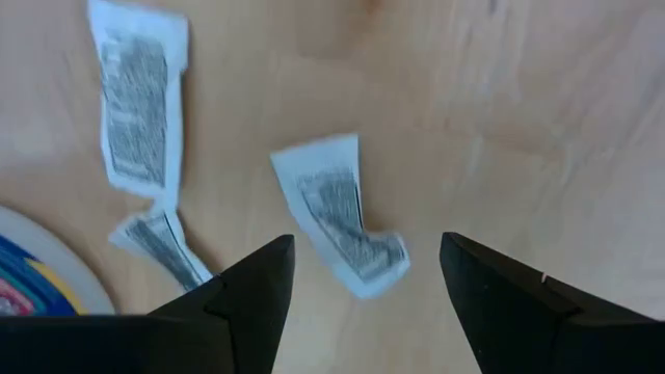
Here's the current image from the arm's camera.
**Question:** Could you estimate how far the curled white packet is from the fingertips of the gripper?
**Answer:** 16 mm

